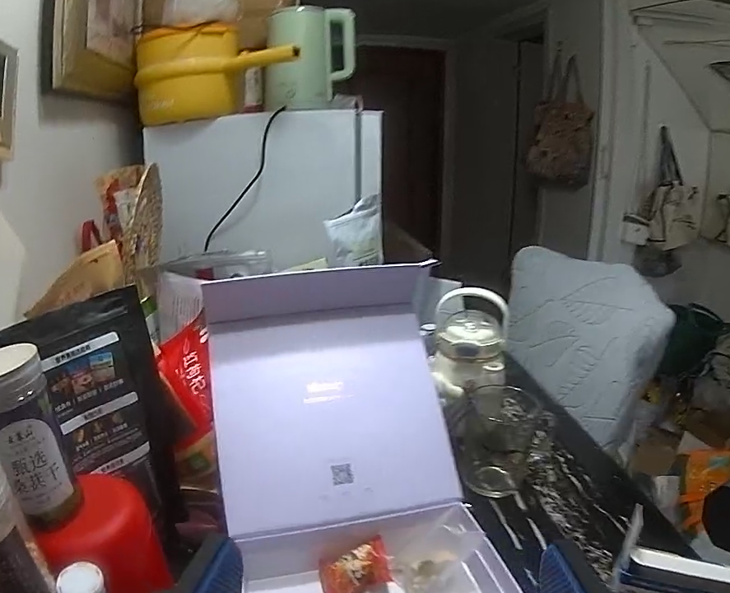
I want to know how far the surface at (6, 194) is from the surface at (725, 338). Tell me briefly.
Somewhere around 236.8 centimeters.
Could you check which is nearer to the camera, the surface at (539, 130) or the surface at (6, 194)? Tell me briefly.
The surface at (6, 194), it seems.
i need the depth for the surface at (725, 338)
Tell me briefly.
Roughly 177.2 centimeters from the viewpoint.
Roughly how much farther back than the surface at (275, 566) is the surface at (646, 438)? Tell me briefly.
Around 116.1 centimeters deeper.
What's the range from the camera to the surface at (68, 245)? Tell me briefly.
75.4 centimeters or so.
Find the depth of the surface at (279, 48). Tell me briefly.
Estimated at 89.0 centimeters.
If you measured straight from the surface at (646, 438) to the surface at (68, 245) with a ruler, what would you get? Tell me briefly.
About 182.0 centimeters, straight-line.
